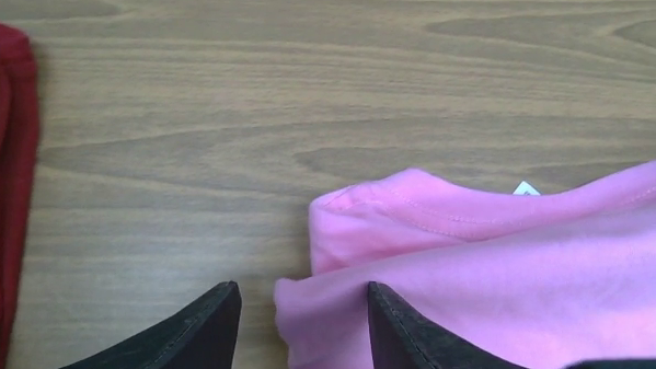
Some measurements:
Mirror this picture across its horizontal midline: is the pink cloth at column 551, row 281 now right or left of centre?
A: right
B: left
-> A
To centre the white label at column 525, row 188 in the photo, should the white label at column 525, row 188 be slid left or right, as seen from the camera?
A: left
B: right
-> A
